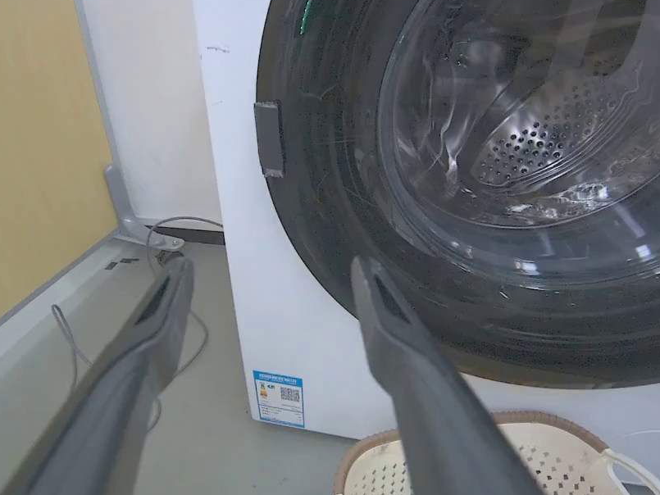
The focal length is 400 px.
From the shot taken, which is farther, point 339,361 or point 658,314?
point 339,361

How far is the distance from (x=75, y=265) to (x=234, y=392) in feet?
1.764

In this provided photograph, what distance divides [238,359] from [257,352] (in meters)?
0.254

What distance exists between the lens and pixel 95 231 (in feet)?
3.083

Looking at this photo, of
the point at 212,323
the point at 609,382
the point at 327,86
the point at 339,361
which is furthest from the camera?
the point at 212,323

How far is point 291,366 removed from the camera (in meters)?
0.509

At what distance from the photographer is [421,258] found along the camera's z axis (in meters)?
0.393

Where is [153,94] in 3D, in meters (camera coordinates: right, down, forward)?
(-0.409, -0.356, 0.882)

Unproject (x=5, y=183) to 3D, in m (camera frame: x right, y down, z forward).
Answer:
(-0.617, -0.123, 0.682)

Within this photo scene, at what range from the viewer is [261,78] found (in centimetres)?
30.3

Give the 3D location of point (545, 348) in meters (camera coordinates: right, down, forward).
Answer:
(0.197, 0.094, 0.391)

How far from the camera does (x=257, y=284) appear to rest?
44.6 centimetres

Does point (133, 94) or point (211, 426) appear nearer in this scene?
point (211, 426)

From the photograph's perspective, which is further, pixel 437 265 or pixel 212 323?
pixel 212 323

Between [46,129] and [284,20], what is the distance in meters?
0.734

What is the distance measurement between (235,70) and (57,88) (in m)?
0.685

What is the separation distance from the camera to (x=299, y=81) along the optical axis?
30.2 centimetres

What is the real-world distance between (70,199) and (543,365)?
938 millimetres

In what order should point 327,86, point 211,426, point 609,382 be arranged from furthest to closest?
point 211,426 > point 609,382 > point 327,86

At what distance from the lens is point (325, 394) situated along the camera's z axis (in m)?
0.527

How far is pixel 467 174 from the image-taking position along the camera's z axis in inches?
15.38

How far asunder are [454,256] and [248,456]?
42.2 centimetres

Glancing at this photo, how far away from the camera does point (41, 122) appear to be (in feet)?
2.425
